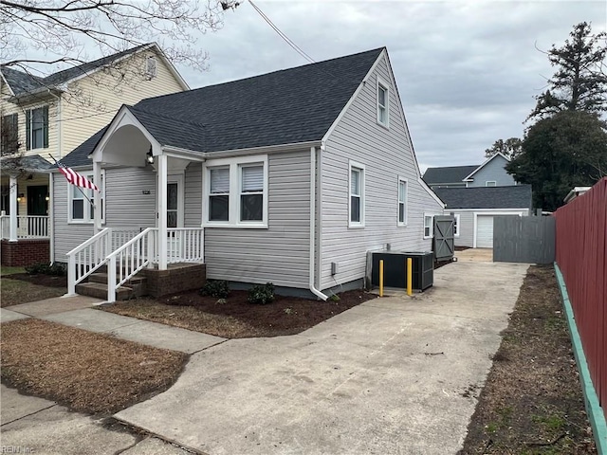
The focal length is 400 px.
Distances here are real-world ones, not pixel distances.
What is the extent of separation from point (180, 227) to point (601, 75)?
8.81 m

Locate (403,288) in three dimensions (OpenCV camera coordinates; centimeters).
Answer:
(251, 154, 1016)

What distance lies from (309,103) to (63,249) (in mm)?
9672

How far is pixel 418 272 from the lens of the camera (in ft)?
32.8

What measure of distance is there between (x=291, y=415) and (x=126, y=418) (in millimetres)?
1459

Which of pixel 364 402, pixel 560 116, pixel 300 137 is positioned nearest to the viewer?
pixel 364 402

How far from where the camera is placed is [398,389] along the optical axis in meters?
4.24

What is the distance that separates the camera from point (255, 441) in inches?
126

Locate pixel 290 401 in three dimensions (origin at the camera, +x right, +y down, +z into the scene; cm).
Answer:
(-12, 169, 392)

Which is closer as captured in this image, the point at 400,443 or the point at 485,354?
the point at 400,443

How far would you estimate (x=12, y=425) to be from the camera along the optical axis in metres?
3.50

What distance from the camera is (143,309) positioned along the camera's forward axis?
25.8ft

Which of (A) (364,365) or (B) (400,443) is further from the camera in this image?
(A) (364,365)

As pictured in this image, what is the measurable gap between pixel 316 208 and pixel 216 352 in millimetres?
3979

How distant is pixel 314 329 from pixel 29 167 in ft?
45.2

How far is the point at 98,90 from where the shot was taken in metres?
17.3

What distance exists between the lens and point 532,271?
15.0m

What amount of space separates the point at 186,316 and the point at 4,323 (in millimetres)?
2949

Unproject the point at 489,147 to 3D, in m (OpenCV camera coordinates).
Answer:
(28.91, -12.43, 62.78)

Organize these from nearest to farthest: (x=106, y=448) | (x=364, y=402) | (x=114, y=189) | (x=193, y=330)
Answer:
(x=106, y=448), (x=364, y=402), (x=193, y=330), (x=114, y=189)

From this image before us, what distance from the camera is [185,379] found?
449 cm

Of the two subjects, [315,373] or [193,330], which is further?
[193,330]

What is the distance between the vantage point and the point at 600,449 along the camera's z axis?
108 inches
